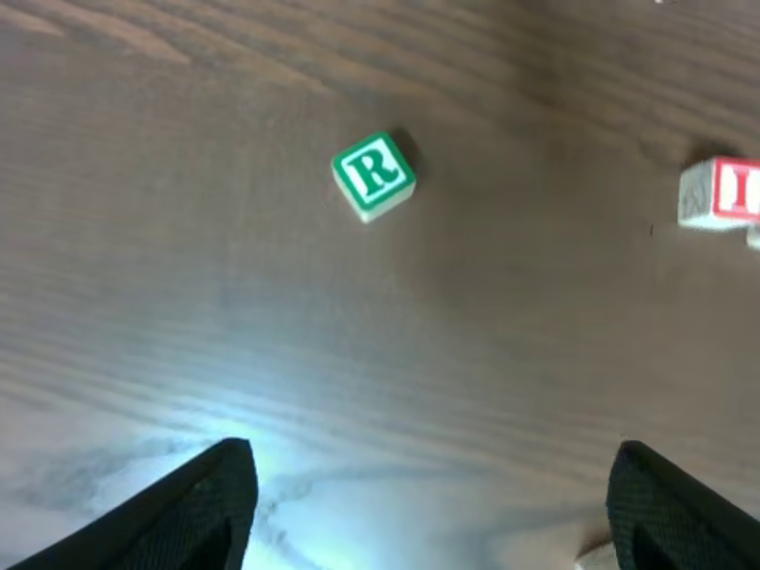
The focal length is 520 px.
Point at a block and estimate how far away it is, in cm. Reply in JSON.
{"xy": [372, 173], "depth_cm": 23.5}
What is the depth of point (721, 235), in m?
0.286
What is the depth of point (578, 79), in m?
0.279
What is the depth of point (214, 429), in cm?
25.3
